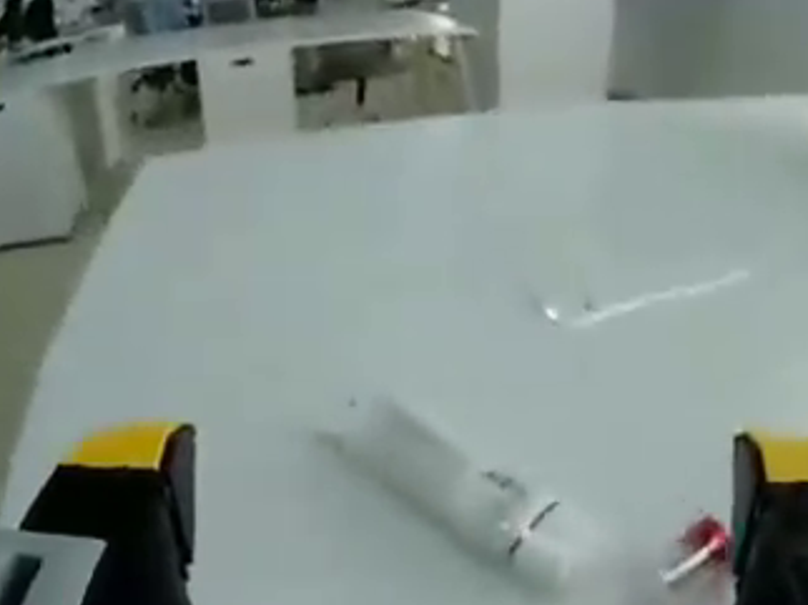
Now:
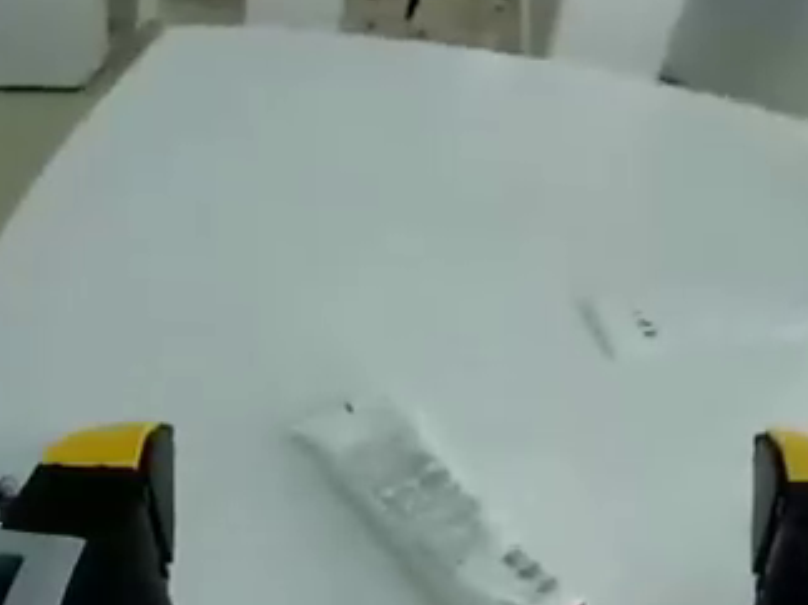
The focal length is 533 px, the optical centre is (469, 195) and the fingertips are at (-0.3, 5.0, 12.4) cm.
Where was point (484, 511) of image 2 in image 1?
[467, 447]
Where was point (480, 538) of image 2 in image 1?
[464, 464]
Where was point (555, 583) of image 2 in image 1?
[531, 488]
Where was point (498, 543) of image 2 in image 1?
[479, 466]
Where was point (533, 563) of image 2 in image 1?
[509, 477]
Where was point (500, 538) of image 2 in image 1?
[481, 462]
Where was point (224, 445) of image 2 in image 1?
[260, 452]
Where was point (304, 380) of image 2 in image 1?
[316, 394]
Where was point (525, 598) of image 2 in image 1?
[508, 502]
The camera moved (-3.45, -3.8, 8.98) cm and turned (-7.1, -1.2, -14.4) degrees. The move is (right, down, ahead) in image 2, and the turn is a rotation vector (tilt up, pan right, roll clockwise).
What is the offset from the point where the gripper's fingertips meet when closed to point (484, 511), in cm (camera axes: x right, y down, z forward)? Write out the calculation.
Match in image 1: (467, 447)
Lens distortion: too large to triangulate
Depth ≈ 23.1 cm
Right of the camera ≈ 0.8 cm
Down from the camera ≈ 15.6 cm
Offset = (right, down, depth) - fingertips = (0.8, 15.6, 23.1) - (-0.3, 5.0, 12.4) = (1.1, 10.6, 10.7) cm
Between the fingers? no
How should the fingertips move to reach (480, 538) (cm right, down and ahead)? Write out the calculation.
Match in image 1: (464, 464)
Lens distortion: too large to triangulate
Depth ≈ 21.5 cm
Right of the camera ≈ 0.5 cm
Down from the camera ≈ 16.2 cm
Offset = (right, down, depth) - fingertips = (0.5, 16.2, 21.5) - (-0.3, 5.0, 12.4) = (0.8, 11.2, 9.1) cm
Between the fingers? no
